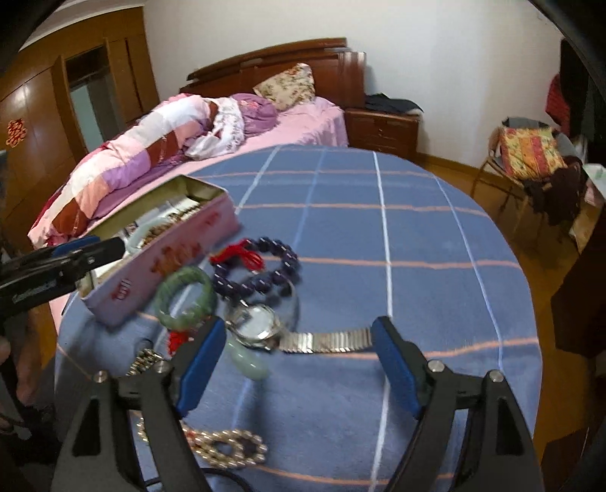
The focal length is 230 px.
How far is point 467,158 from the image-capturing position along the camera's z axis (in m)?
1.41

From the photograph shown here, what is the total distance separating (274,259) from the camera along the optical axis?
0.721 ft

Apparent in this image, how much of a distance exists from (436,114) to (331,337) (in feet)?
6.52

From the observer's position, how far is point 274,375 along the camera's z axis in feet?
0.46

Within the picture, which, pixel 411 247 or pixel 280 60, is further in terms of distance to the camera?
pixel 280 60

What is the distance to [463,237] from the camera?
199mm

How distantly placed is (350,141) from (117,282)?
166.5 centimetres

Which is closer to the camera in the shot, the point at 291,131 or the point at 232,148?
the point at 232,148

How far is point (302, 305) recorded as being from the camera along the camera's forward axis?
0.591ft

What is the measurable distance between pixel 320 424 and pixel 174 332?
129 millimetres

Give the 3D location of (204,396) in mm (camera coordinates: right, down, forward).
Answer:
(-63, 96, 132)

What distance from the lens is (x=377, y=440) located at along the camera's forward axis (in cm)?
9.7

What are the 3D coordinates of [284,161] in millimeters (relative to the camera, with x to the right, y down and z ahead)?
(-18, -164, 366)

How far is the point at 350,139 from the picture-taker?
146.7 centimetres

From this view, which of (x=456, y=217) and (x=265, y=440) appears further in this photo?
(x=456, y=217)

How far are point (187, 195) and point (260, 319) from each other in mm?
263

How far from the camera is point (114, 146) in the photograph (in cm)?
70.1

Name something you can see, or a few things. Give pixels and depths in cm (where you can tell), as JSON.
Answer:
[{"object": "gold bead chain", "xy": [227, 447]}, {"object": "purple bead bracelet", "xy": [266, 276]}, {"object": "green bangle", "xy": [185, 295]}, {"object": "pale pendant", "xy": [245, 359], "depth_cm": 14.9}, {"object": "steel watch", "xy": [258, 326], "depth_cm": 16.2}, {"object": "blue checked cloth", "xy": [416, 235], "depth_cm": 21.4}]
